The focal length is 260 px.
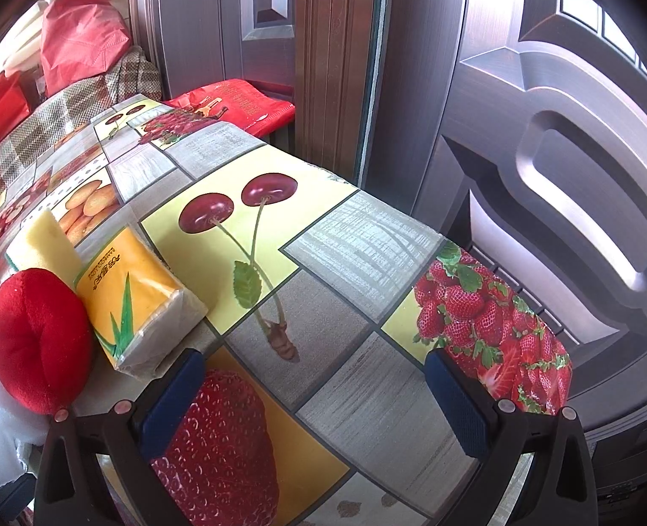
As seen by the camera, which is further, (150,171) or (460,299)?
(150,171)

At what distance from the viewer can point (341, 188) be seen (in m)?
0.171

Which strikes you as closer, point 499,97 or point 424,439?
point 424,439

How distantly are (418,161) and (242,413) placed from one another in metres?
0.403

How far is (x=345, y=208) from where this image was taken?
16.1 cm

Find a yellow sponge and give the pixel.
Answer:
(46, 242)

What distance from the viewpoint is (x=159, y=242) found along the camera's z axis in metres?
0.146

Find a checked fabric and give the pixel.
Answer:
(63, 106)

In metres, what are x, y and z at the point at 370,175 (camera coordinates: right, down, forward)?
(0.066, -0.123, 0.349)

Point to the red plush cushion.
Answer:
[38, 340]

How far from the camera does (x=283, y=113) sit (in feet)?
1.583

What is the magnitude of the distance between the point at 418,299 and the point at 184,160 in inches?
8.60

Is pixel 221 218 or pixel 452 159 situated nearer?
pixel 221 218

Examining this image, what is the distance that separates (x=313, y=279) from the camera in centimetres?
13.2

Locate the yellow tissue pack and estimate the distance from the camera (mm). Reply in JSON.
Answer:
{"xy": [135, 293], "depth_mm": 91}

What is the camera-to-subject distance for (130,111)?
1.054 ft

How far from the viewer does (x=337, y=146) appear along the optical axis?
31.5 centimetres

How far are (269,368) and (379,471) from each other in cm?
6.6

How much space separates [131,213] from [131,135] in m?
0.197

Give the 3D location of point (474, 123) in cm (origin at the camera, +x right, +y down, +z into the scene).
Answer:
(20.2, -18.7, 27.0)

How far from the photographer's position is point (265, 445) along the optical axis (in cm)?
8.5

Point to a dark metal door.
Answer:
[551,157]

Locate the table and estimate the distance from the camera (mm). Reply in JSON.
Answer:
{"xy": [360, 263], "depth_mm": 137}
